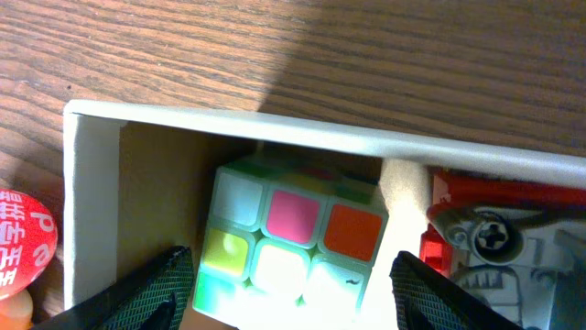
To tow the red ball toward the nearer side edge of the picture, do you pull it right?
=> No
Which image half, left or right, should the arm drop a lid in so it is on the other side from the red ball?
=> Right
